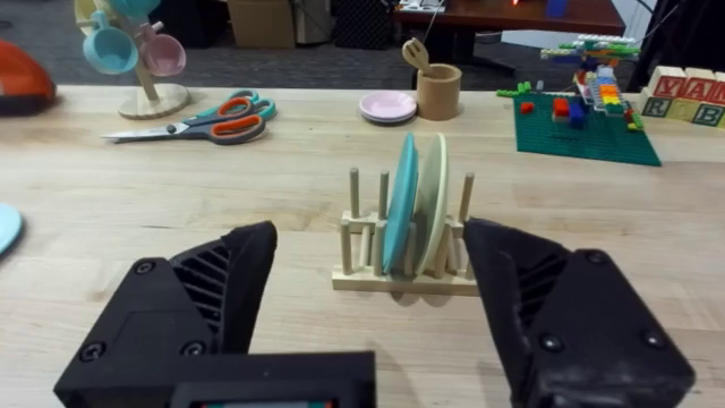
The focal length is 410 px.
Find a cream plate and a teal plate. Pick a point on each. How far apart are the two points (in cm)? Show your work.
Cream plate: at (432, 204), depth ~ 29.6 cm
Teal plate: at (399, 204), depth ~ 29.7 cm
Difference across the image ~ 2.3 cm
Depth difference = 29.7 - 29.6 = 0.1 cm
Total distance = sqrt(difference across the image**2 + depth difference**2) = sqrt(2.3**2 + 0.1**2) = 2.3 cm
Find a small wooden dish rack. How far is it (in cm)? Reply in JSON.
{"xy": [378, 280], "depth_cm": 33.9}
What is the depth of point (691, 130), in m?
0.538
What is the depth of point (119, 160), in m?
0.504
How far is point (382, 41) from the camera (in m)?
3.069
